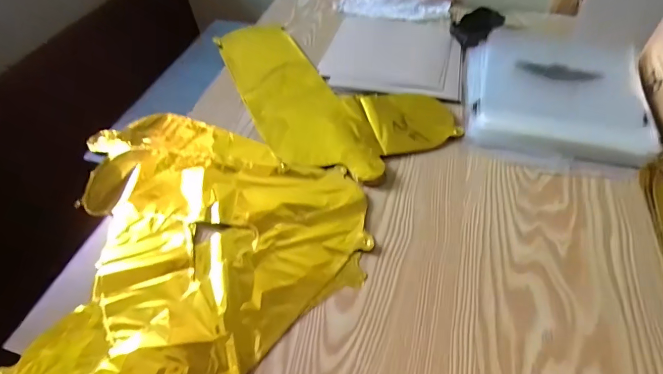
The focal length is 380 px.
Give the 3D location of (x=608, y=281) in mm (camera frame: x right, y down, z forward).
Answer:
(274, 94, 372)

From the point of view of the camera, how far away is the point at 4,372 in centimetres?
33.7

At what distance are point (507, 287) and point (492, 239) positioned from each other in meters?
0.055

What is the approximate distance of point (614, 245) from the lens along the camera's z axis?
39.9cm

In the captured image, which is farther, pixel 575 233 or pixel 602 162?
pixel 602 162

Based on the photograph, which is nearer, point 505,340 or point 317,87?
point 505,340

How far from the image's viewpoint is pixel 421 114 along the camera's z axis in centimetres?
53.1

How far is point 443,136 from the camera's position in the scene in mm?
505

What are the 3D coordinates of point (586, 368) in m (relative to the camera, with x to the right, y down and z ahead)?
(0.219, 0.155, 0.323)

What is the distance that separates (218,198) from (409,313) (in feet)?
0.839

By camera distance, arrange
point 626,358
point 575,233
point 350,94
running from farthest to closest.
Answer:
point 350,94
point 575,233
point 626,358

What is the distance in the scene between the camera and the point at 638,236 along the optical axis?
1.322 feet

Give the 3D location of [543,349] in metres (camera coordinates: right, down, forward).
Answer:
(0.188, 0.144, 0.334)

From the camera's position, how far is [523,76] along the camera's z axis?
0.564m

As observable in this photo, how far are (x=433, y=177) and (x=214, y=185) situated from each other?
0.909 feet

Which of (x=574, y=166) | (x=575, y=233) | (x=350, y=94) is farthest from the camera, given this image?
(x=350, y=94)

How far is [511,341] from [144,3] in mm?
825

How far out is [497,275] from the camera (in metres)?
0.381

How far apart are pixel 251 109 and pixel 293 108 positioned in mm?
66

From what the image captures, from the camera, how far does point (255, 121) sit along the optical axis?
55.0 centimetres

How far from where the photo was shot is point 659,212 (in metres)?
0.420

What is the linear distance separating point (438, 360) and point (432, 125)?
0.303 meters

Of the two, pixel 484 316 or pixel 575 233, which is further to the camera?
pixel 575 233
